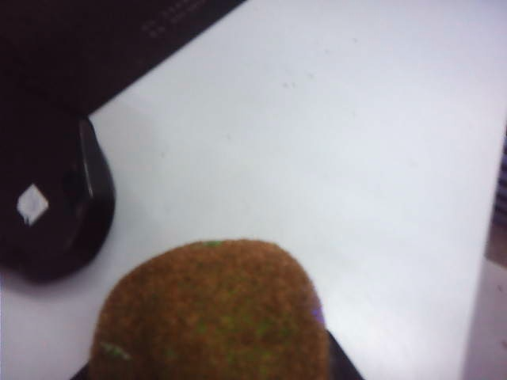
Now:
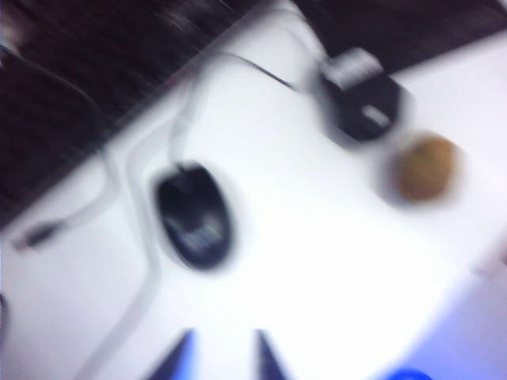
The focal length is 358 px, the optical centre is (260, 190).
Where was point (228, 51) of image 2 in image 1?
out of view
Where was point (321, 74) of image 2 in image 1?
out of view
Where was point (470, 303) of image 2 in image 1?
out of view
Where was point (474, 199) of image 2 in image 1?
[370, 279]
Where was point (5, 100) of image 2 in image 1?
out of view
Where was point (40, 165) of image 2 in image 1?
out of view
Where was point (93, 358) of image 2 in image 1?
out of view
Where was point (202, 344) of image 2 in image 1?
out of view
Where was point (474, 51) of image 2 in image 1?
out of view
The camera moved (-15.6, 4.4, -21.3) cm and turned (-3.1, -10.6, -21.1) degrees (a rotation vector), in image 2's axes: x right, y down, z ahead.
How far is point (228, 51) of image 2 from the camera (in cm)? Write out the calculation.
Match in image 1: out of view, so can't triangulate
Estimated depth ~ 41.2 cm
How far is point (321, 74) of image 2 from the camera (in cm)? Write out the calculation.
Match in image 1: out of view, so can't triangulate
Estimated depth ~ 36.8 cm
